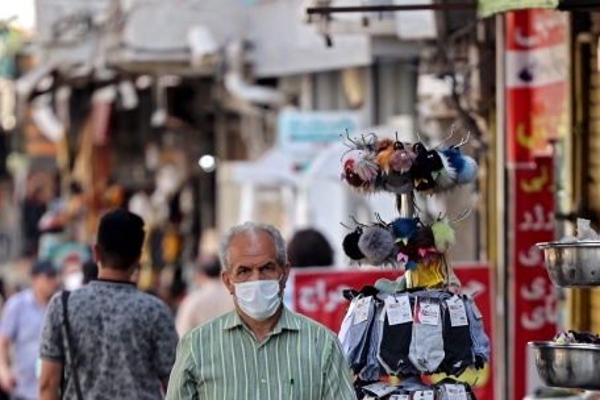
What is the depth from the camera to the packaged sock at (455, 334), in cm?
1468.7
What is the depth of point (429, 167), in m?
14.99
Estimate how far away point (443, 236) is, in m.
14.97
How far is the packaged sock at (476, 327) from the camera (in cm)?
1477.3
